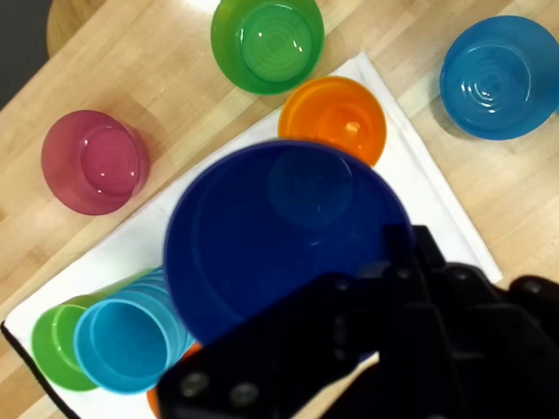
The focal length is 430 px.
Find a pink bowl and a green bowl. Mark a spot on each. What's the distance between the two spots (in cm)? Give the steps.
Pink bowl: at (95, 155), depth ≈ 53.0 cm
Green bowl: at (265, 31), depth ≈ 48.5 cm
Offset across the image ≈ 25.7 cm
Depth offset = 53.0 - 48.5 = 4.5 cm
Straight-line distance = √(offset across the image² + depth offset²) = √(25.7² + 4.5²) = 26.1 cm
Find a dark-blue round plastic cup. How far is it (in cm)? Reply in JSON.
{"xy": [503, 63], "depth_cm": 46.1}
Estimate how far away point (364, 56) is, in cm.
47.6
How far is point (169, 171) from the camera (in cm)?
52.4
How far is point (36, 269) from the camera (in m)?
0.563
